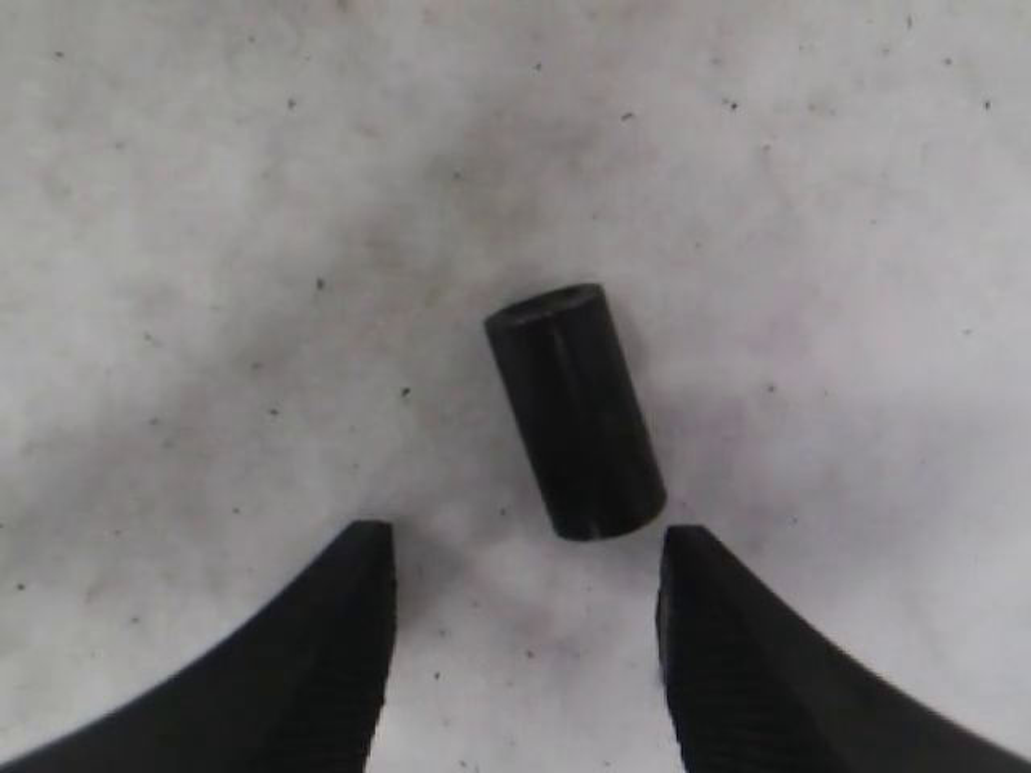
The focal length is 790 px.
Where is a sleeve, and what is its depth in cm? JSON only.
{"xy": [575, 413], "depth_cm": 10.9}
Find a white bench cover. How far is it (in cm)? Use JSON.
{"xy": [194, 192], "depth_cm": 11.0}
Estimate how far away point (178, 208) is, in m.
0.110
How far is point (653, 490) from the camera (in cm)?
11.3
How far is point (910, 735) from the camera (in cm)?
6.8
